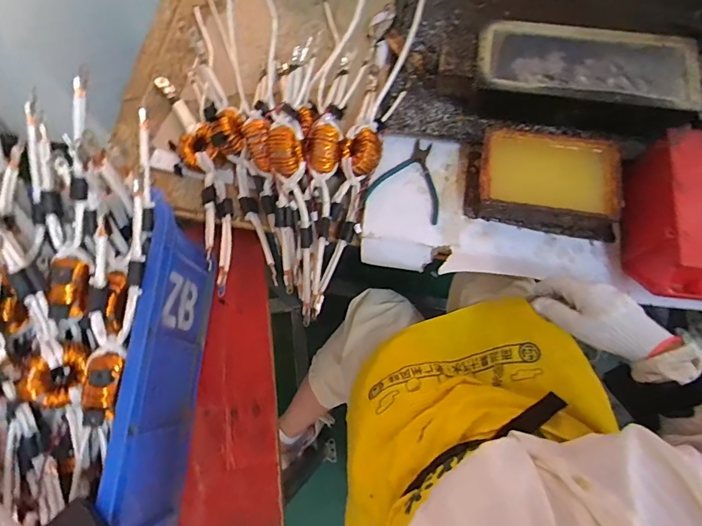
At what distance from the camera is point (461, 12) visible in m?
0.80

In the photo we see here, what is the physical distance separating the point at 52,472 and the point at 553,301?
667mm

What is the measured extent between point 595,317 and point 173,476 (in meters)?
0.62

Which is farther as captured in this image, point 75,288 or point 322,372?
point 322,372

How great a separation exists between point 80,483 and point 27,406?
0.377ft

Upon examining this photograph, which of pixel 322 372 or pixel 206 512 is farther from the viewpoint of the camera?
pixel 322 372

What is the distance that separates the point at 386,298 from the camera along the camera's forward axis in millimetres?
790

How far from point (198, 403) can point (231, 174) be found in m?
0.39

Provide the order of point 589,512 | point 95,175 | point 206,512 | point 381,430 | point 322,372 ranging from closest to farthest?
point 589,512
point 95,175
point 381,430
point 206,512
point 322,372

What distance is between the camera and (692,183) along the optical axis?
1.715 feet

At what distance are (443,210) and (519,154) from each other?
0.15 meters

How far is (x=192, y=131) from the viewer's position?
2.369 ft

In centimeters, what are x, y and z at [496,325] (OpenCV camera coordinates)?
(22.6, 9.7, 63.1)

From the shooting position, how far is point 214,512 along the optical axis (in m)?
0.64

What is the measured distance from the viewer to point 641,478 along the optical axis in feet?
0.82

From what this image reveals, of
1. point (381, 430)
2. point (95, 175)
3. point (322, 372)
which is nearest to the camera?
point (95, 175)

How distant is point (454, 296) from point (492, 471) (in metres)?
0.47

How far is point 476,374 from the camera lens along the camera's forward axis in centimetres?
63.1

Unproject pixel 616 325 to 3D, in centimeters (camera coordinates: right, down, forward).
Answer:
(28.9, 6.8, 43.4)

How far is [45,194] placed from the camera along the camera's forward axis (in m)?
0.53

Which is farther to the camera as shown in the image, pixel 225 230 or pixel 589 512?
pixel 225 230

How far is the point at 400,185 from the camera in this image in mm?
683

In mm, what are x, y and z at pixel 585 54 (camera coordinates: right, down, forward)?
(386, -343, 656)
